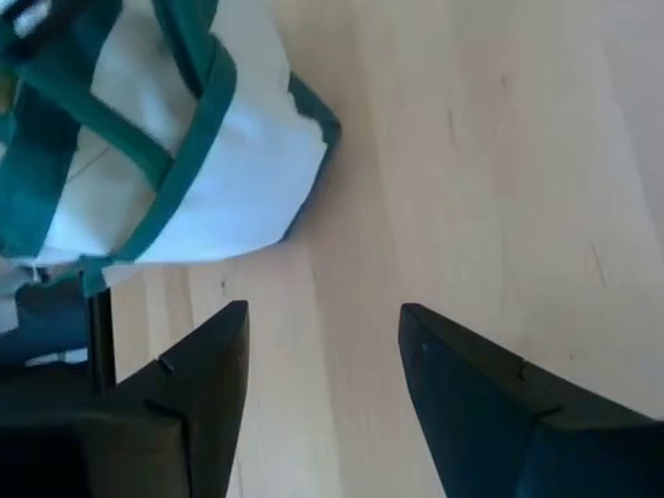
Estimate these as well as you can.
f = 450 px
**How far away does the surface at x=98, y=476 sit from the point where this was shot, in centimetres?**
About 3.5 cm

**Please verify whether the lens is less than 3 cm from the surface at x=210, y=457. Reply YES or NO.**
NO

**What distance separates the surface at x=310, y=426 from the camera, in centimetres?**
About 22.7 cm

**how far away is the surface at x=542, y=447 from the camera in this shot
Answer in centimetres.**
About 6.0 cm

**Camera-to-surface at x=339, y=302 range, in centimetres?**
About 22.4 cm

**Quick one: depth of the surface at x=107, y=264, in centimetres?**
About 16.5 cm

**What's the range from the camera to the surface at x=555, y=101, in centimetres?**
About 18.2 cm

